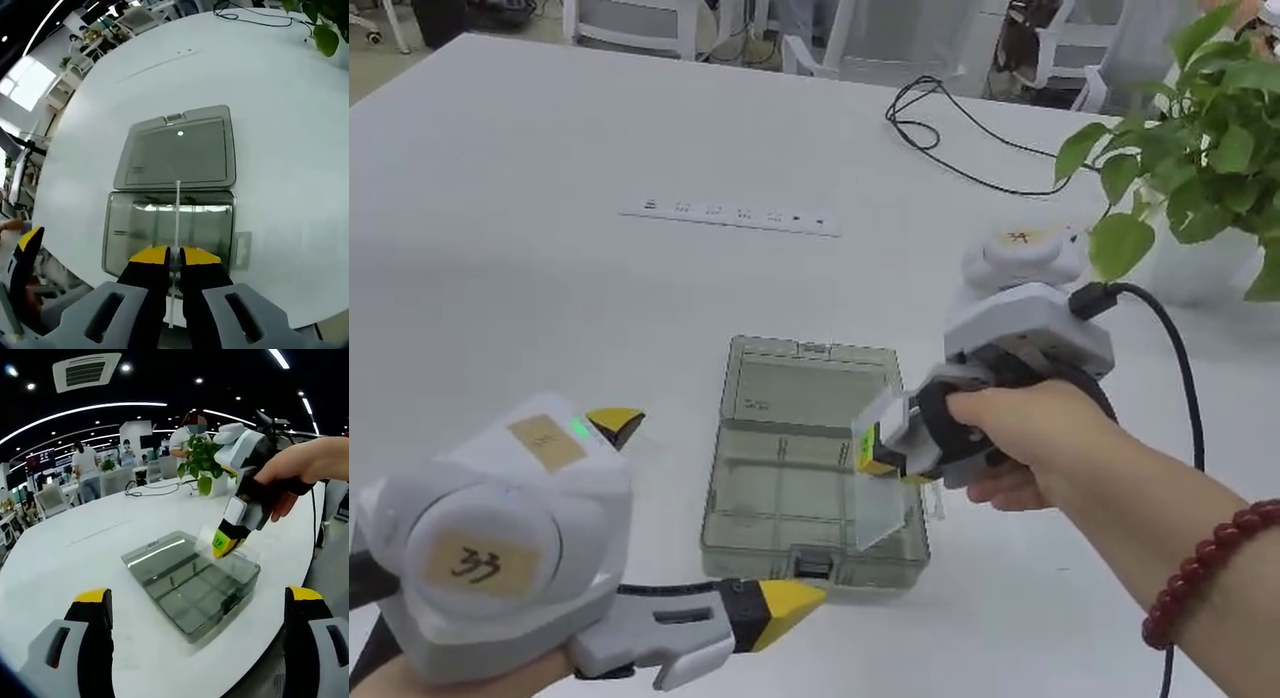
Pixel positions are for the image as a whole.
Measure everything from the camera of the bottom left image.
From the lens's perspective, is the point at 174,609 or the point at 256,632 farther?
the point at 174,609

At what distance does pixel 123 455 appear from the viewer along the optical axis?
352.4 centimetres

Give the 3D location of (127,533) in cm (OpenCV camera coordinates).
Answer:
(-15.5, 3.1, 48.0)

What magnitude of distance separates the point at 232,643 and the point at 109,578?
0.868ft

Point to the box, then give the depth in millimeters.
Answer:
[186,581], 269 millimeters

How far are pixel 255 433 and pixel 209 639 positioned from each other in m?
0.279

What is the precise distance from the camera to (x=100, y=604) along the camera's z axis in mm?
77

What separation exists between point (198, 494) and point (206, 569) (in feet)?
1.778

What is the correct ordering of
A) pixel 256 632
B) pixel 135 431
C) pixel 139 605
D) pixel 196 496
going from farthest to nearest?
1. pixel 135 431
2. pixel 196 496
3. pixel 139 605
4. pixel 256 632

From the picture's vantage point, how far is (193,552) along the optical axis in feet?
1.001

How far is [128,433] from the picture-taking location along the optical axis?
4786 millimetres

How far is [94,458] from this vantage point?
1.999 meters

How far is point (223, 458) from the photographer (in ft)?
0.610

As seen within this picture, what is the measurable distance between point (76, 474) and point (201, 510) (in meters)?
2.210

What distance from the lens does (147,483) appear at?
285.2cm

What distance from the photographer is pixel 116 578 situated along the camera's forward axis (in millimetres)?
297

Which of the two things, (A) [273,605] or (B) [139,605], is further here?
(B) [139,605]

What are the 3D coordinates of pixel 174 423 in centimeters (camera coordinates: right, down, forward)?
(-14.5, -377.6, 494.0)
